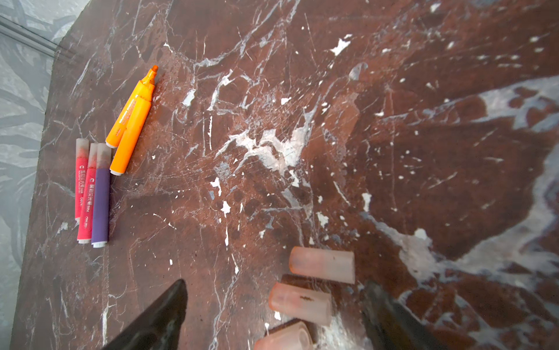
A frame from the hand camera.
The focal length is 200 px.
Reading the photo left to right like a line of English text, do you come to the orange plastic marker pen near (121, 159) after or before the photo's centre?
Before.
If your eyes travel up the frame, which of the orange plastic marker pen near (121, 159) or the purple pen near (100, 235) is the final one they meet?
The orange plastic marker pen.
